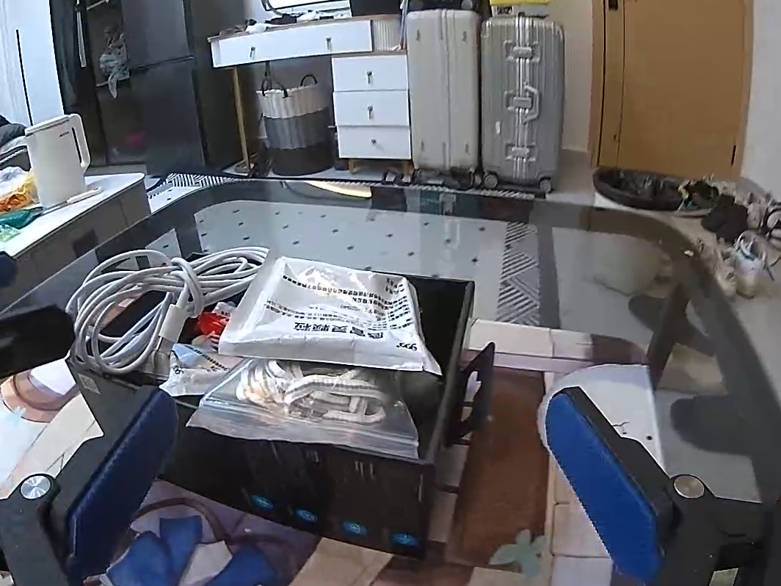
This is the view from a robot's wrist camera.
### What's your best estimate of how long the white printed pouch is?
Around 2.9 inches, longest side.

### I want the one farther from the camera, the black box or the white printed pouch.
The white printed pouch.

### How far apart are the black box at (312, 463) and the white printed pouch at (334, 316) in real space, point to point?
They're about 2.4 inches apart.

